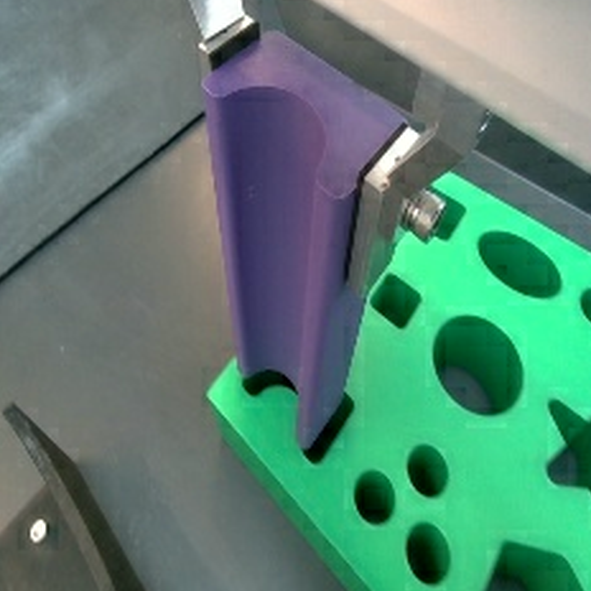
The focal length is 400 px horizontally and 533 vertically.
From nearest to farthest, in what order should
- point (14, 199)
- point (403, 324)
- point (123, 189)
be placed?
point (403, 324) → point (14, 199) → point (123, 189)

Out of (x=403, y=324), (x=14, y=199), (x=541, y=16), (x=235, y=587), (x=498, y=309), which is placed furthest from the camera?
(x=14, y=199)

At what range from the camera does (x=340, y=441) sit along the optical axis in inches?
9.05

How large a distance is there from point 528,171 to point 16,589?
1.571ft

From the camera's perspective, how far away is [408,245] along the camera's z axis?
11.56 inches

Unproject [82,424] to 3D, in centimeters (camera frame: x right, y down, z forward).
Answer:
(-16.0, 7.3, 29.1)

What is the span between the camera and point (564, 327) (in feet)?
0.851

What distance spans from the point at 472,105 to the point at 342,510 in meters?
0.173

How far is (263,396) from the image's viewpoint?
244 mm

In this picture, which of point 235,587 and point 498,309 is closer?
point 235,587

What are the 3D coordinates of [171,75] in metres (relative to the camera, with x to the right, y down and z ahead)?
(-0.140, -0.188, 0.439)

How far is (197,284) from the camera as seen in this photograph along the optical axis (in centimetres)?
34.8

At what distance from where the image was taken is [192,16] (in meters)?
0.453

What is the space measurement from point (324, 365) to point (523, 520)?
0.132 meters

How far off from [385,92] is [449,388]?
305mm

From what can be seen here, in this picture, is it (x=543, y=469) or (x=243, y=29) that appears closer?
(x=243, y=29)

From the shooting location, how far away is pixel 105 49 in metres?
0.404

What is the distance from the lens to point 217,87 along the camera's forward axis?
0.397 feet

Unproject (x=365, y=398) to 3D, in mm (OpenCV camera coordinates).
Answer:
(42, 46, 241)

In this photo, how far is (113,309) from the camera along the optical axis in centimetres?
33.8

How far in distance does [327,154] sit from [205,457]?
8.53 inches
